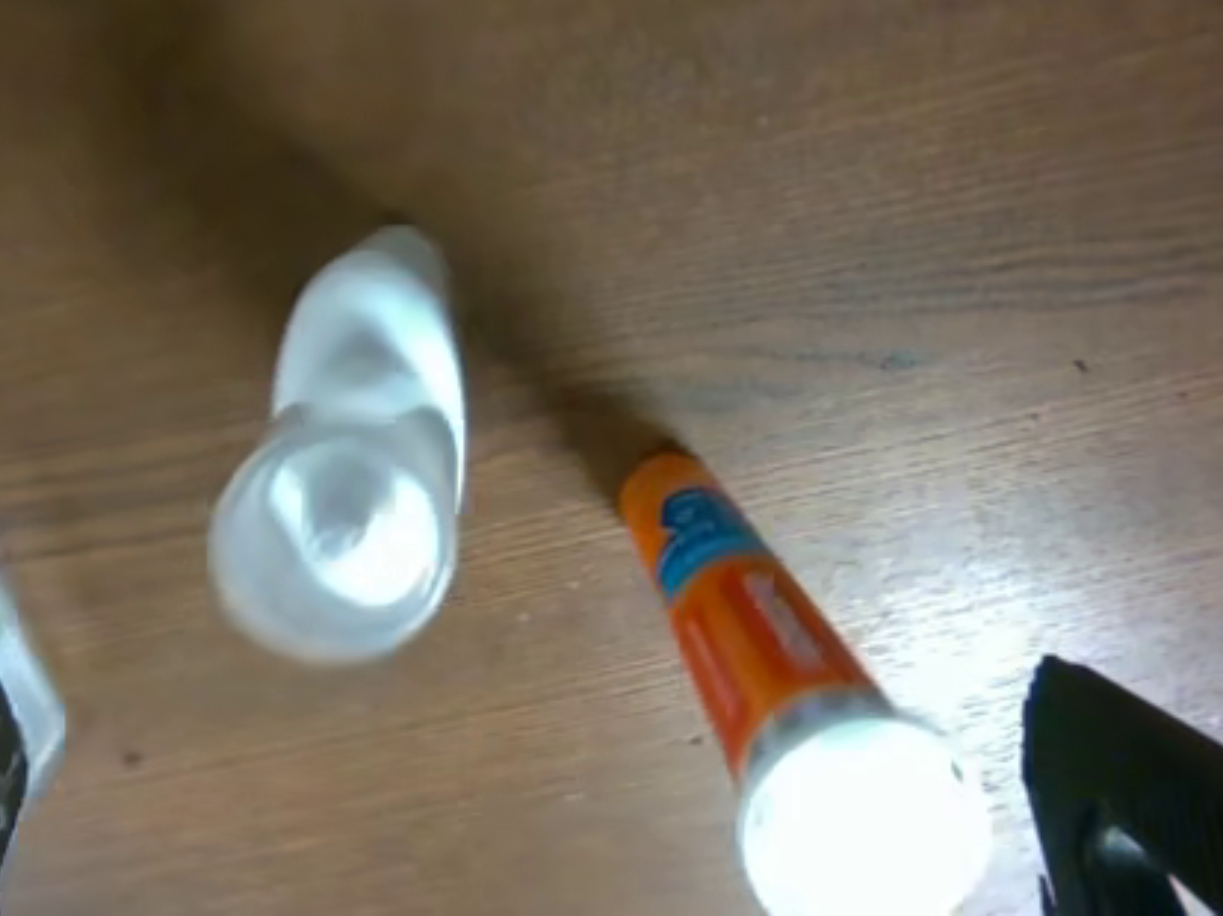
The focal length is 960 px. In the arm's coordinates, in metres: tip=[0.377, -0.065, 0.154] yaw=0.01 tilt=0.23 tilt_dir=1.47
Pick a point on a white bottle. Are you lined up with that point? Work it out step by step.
White bottle: at (341, 471)
Where the gripper would land: (469, 387)
Error right in the image ≈ -0.020 m
Error up in the image ≈ 0.011 m (measured parallel to the ground, though from here the point appears below the landing spot)
Image right, in the arm's axes = (cos(yaw), sin(yaw)) = (cos(0.01), sin(0.01)) = (1.000, 0.010)
Image up, in the arm's axes = (-sin(yaw), cos(yaw)) = (-0.010, 1.000)
Move = error right · image right + error up · image up = -0.020 · (1.000, 0.010) + 0.011 · (-0.010, 1.000) = (-0.020, 0.011) m
Goal = tip + move = (0.377, -0.065) + (-0.020, 0.011) = (0.357, -0.054) m
Length of the move = √((-0.020)² + 0.011²) = 0.023 m
Lined up (within 0.02 m)? 0.023 ≥ 0.02, so no
